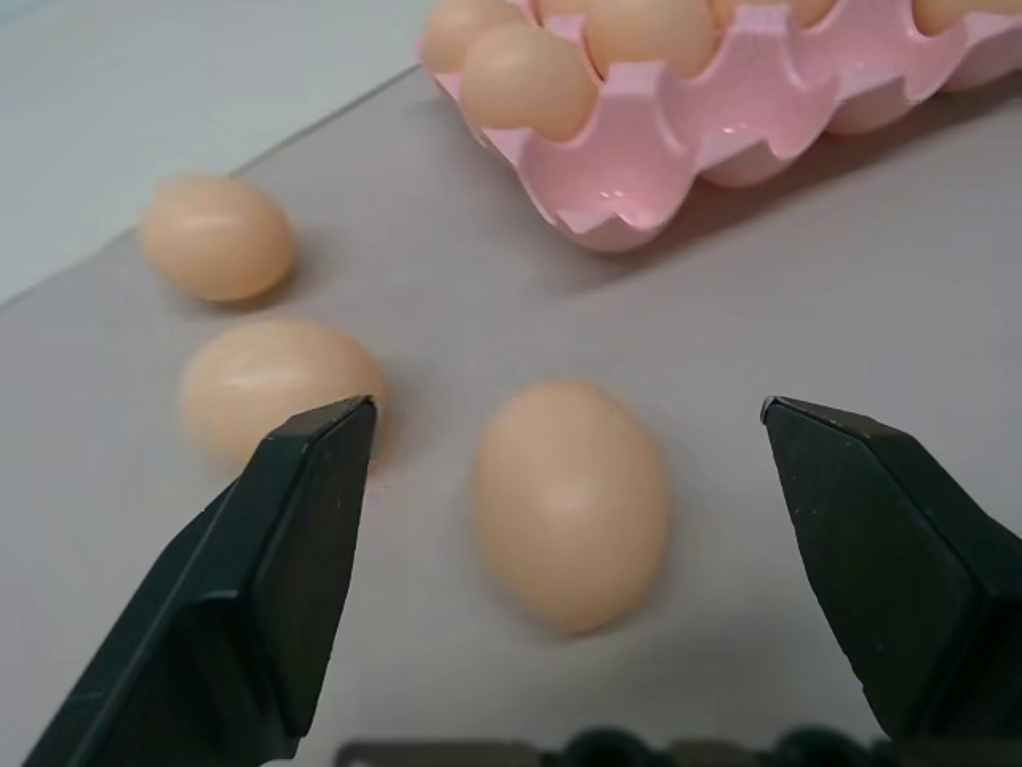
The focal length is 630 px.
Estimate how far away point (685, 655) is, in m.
0.119
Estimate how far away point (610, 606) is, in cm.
11.7
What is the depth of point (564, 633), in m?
0.126
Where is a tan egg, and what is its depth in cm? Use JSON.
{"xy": [217, 235], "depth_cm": 18.6}
